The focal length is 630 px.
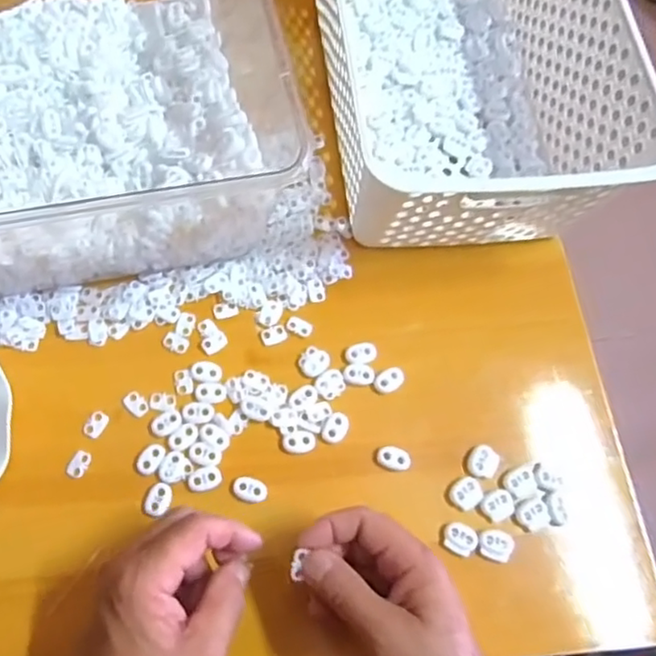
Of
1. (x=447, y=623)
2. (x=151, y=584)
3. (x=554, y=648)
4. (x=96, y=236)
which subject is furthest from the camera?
(x=554, y=648)

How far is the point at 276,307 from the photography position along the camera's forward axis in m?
0.478

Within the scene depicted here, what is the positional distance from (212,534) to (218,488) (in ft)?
0.263

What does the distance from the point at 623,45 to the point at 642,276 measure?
103.2 cm

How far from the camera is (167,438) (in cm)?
42.9

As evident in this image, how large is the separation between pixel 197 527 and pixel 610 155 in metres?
0.393

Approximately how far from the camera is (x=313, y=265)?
19.38 inches

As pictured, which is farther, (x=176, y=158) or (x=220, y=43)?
(x=220, y=43)

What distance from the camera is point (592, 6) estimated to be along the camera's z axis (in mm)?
509

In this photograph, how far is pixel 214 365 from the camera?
45.4 cm

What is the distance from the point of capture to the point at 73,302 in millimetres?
450

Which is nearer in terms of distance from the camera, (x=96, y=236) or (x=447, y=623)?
(x=447, y=623)

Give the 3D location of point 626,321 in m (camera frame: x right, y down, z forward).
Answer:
(0.613, -0.012, 1.455)

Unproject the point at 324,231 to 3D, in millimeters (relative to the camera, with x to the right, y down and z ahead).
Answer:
(-8, -77, 508)

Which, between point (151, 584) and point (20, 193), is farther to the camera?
point (20, 193)

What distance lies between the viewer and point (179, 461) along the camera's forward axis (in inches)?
16.73

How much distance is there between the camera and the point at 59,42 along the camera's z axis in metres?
0.480

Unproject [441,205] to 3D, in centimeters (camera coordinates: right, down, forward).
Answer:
(7.2, -8.3, 44.6)

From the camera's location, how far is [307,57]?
573 mm

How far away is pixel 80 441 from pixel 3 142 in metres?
0.239

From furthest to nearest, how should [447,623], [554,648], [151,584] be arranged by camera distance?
[554,648], [447,623], [151,584]

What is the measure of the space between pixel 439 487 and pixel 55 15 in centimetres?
47.6

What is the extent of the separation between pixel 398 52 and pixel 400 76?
0.93 inches
